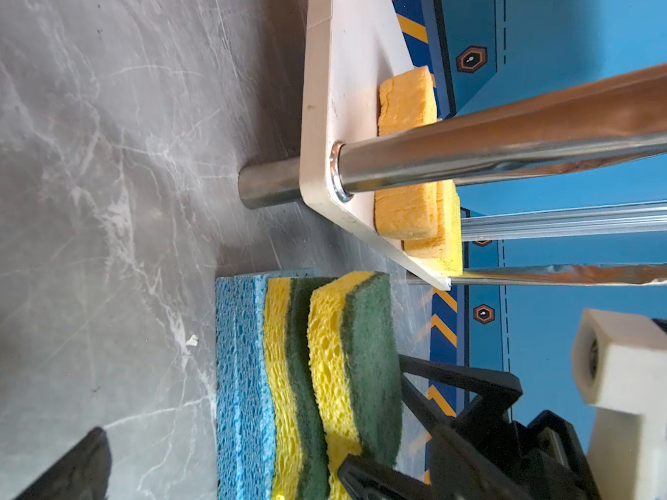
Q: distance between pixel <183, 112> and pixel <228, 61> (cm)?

5.5

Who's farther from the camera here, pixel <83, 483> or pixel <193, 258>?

pixel <193, 258>

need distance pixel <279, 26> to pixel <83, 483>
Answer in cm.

28.4

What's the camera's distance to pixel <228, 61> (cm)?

19.8

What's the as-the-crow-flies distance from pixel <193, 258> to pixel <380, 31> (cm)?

22.0

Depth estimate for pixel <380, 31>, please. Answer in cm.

26.9

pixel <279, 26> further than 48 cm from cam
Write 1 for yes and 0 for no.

0

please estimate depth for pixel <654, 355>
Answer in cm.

14.3

